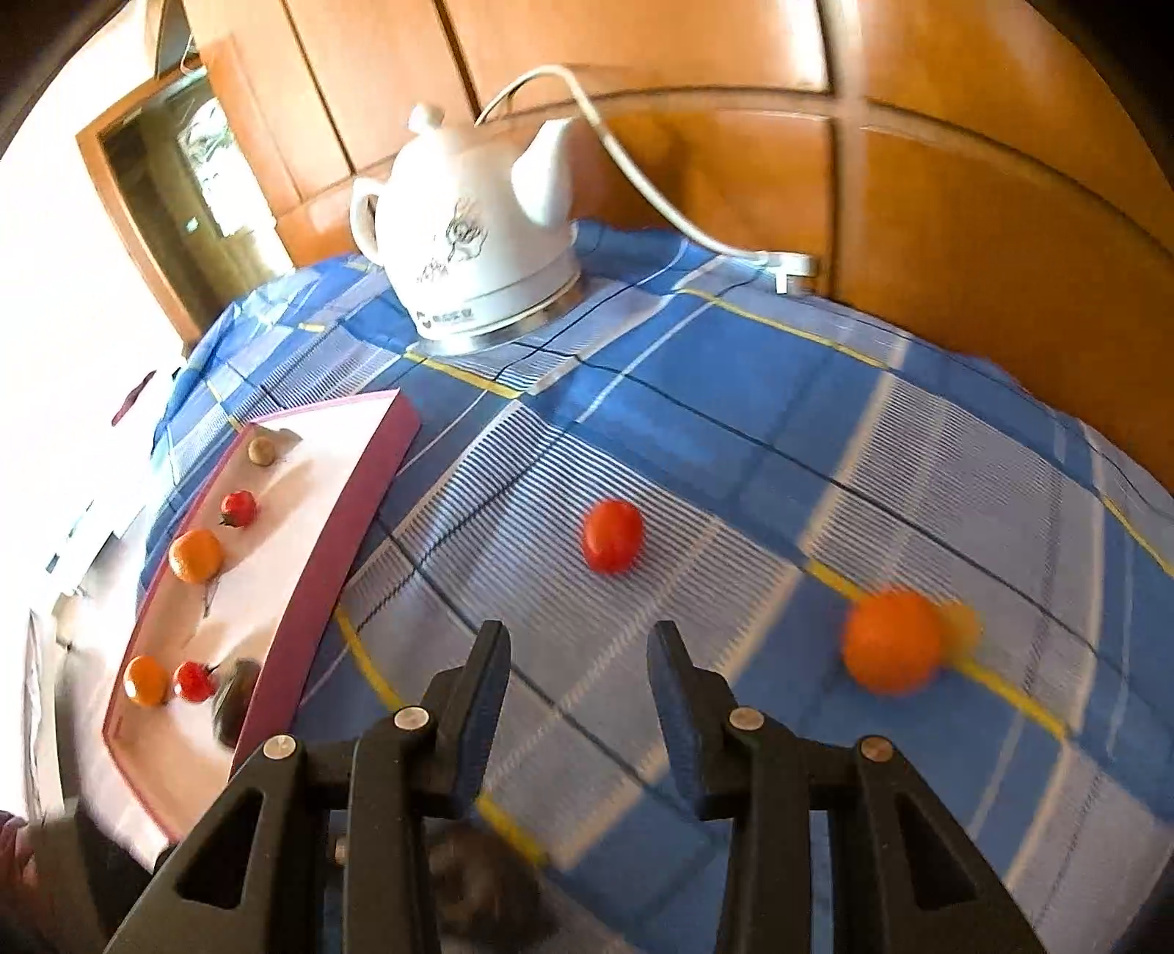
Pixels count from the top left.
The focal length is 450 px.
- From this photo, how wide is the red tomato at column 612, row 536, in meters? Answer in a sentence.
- The red tomato at column 612, row 536 measures 0.025 m across.
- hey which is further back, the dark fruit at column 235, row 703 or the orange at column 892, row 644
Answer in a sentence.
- Between the orange at column 892, row 644 and the dark fruit at column 235, row 703, the one that lies farther from the camera is the dark fruit.
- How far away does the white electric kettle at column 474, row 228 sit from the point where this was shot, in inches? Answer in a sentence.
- Along the camera's viewing axis, the white electric kettle at column 474, row 228 is 9.8 in out.
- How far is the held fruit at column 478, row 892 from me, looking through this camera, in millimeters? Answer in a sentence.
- The distance between the lens and the held fruit at column 478, row 892 is 102 mm.
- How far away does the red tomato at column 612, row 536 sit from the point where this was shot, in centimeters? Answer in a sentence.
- Looking through the camera, the red tomato at column 612, row 536 is about 17.6 cm away.
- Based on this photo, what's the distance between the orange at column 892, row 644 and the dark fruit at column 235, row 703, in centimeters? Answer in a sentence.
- From the orange at column 892, row 644 to the dark fruit at column 235, row 703 it is 26.0 cm.
